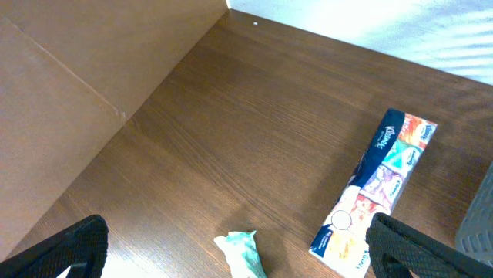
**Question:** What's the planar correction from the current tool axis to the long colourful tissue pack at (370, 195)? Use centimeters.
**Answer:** right by 18 cm; down by 16 cm

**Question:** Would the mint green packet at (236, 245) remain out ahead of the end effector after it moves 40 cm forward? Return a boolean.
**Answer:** false

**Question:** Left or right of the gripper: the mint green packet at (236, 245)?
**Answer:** left

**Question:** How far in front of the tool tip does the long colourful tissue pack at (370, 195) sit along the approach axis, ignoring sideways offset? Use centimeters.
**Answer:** 21 cm

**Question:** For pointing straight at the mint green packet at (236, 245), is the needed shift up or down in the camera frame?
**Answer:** down

